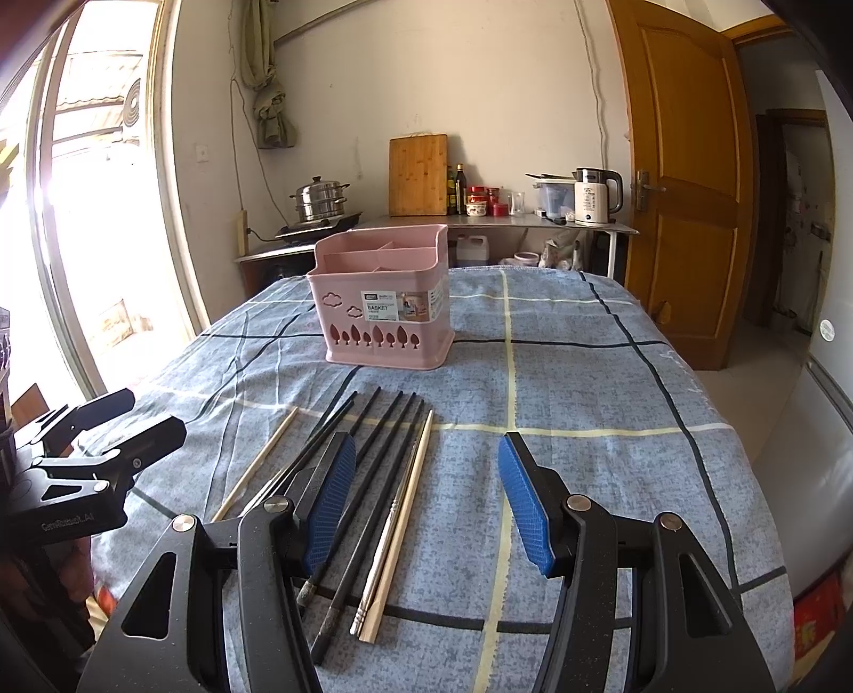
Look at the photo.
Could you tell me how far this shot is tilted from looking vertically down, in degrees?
61°
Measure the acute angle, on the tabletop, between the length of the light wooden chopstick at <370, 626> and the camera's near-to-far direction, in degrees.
14°
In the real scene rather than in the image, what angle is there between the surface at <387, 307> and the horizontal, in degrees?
88°
